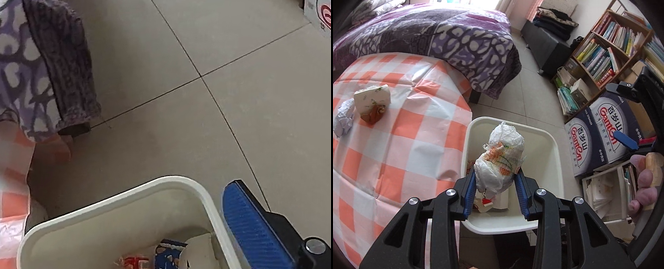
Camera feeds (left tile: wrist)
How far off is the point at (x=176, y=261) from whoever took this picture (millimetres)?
435 mm
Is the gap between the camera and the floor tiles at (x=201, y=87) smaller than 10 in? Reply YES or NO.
NO
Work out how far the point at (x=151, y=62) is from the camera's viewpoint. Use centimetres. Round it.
71 cm
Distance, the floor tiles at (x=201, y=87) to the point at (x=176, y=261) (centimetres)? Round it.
37 cm
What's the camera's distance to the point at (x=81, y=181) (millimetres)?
616 mm
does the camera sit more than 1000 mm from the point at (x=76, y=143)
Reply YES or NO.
NO
